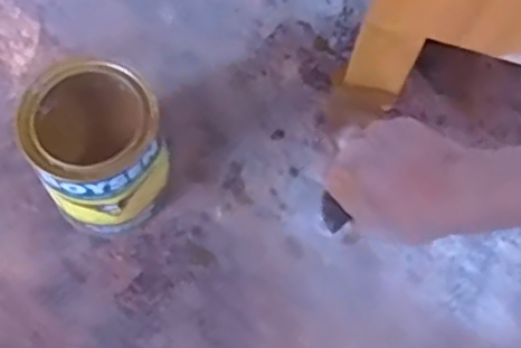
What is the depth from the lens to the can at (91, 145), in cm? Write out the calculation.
Opposite edges: (94, 59), (94, 231)
Actual size across the line of sight ≈ 14.3 cm
Apparent size = 231 - 59 = 172 px
Focal length ≈ 750 px
Depth = focal length * actual size / apparent size = 750 * 14.3 / 172 = 62.4 cm
